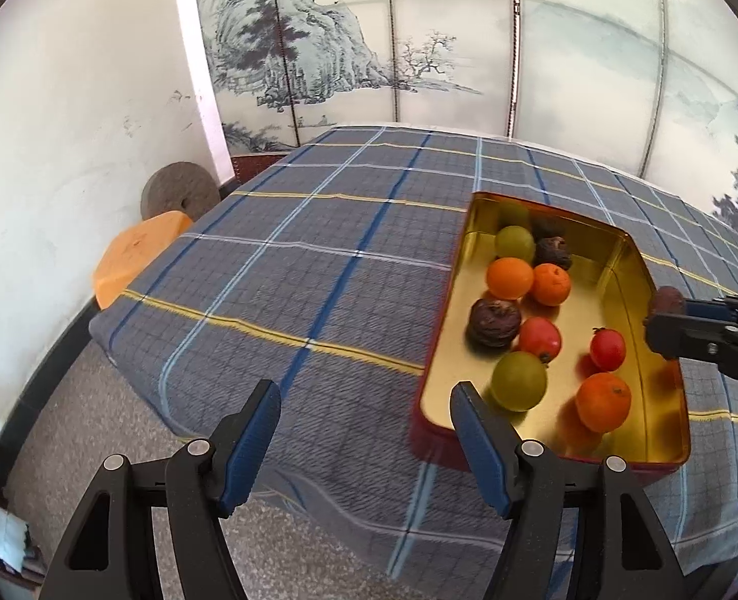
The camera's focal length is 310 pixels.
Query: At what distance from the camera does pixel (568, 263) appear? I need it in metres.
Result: Approximately 0.248 metres
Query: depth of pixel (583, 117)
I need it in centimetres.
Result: Approximately 67.9 centimetres
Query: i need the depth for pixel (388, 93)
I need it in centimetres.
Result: Approximately 105.2 centimetres
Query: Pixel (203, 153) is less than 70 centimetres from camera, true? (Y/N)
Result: N
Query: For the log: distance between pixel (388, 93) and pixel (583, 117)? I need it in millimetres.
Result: Approximately 747 millimetres
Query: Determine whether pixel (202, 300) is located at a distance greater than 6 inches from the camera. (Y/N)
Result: Y
